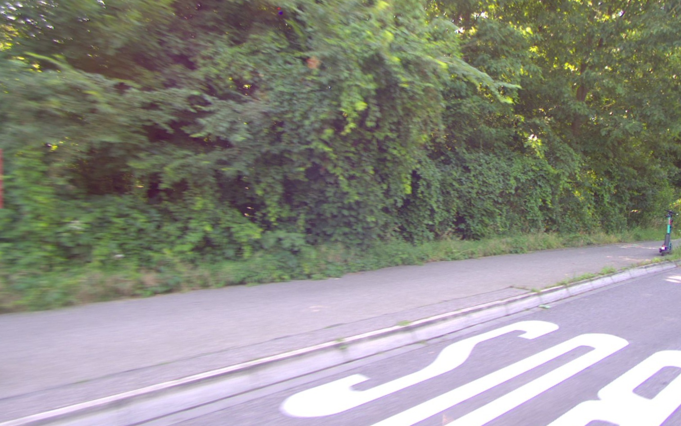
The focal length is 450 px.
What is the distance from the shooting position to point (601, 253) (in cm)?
1221

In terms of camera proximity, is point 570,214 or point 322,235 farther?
point 570,214

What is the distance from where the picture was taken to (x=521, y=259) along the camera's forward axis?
34.9ft

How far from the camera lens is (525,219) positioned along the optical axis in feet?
48.9

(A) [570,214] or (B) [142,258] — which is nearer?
(B) [142,258]

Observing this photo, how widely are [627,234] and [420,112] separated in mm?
13015

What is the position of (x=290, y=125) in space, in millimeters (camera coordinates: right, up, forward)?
(-950, 1590, 8487)

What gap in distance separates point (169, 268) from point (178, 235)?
2.10 ft

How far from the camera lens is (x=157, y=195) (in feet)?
31.1

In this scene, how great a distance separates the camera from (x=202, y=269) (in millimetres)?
7367

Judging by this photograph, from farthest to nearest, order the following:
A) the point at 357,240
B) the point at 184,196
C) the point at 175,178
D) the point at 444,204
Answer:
the point at 444,204 > the point at 357,240 > the point at 184,196 > the point at 175,178

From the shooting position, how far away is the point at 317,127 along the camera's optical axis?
8.02 meters

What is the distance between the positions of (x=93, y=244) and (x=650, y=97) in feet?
55.2

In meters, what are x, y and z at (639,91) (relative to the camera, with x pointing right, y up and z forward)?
(10.00, 3.89, 14.58)

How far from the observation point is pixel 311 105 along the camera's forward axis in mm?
8075

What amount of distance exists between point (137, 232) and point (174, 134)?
2.34 meters

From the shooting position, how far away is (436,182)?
1115 centimetres

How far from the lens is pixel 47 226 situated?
6468 mm

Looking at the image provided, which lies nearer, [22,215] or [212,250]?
[22,215]

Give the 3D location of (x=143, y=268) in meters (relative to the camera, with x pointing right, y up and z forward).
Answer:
(-3.13, -0.85, 7.25)

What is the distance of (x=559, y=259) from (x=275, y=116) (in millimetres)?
7514

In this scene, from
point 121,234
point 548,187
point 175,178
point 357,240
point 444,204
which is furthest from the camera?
point 548,187

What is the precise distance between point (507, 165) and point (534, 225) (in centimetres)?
253
